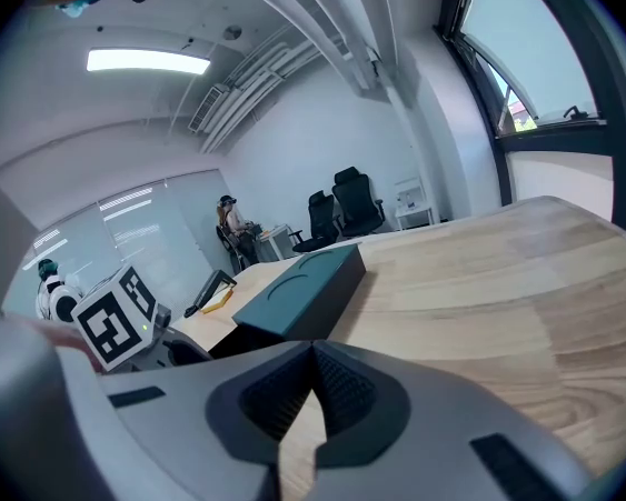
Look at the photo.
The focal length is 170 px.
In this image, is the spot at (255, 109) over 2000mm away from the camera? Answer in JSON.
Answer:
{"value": true}
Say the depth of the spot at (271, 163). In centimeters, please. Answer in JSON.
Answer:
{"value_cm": 267.7}
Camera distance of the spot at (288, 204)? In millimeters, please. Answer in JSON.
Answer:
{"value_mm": 2880}
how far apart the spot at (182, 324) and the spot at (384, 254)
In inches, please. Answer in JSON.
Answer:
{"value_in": 31.2}
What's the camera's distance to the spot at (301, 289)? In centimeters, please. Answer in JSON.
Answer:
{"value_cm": 25.7}
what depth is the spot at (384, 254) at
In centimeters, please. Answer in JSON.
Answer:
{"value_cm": 39.4}
